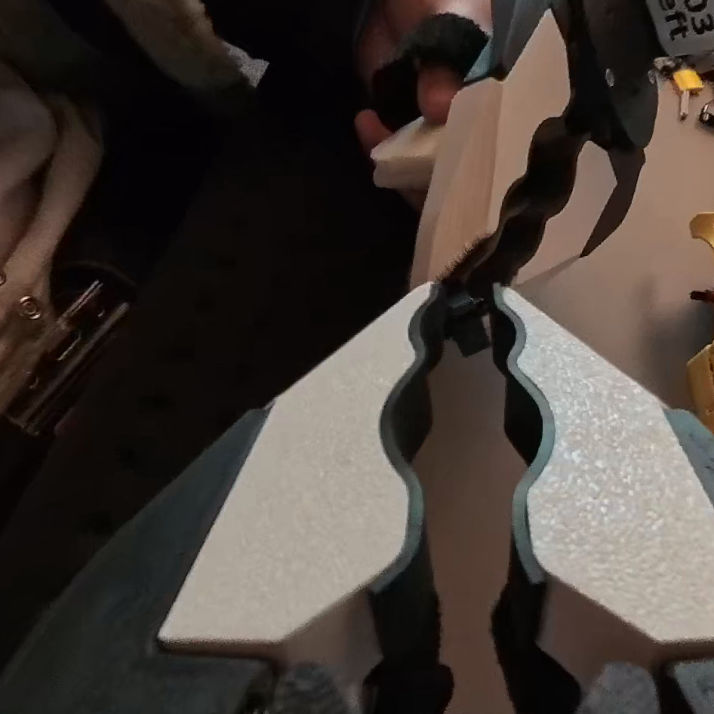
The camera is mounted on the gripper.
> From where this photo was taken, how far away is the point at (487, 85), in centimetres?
approximately 16.2 centimetres
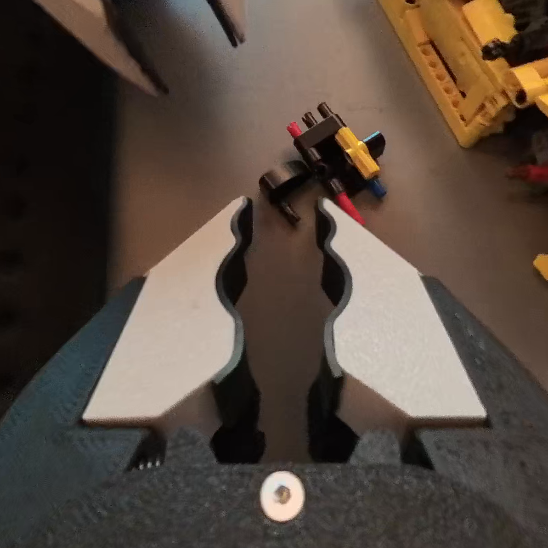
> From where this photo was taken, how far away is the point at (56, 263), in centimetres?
approximately 14.2 centimetres
